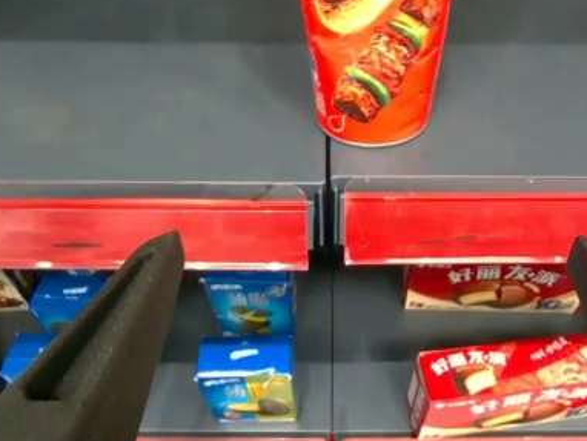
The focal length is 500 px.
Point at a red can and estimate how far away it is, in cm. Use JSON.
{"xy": [377, 59], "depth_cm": 23.4}
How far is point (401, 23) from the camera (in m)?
0.222
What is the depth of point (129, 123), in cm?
29.0
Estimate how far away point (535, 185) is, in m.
0.254
